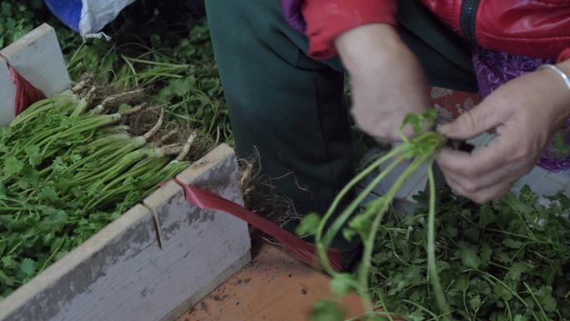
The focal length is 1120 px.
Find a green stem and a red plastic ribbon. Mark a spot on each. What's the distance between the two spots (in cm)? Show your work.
Green stem: pixel (432, 246), depth ≈ 112.7 cm
Red plastic ribbon: pixel (258, 223), depth ≈ 142.9 cm
Gap in the image plane ≈ 18.3 cm
Depth gap = 142.9 − 112.7 = 30.2 cm
Total distance = √(gap in the image plane² + depth gap²) = √(18.3² + 30.2²) = 35.3 cm
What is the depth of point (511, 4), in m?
1.300
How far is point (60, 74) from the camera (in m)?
1.613
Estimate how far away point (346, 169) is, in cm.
173.4
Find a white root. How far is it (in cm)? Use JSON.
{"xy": [119, 97], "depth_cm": 161.5}
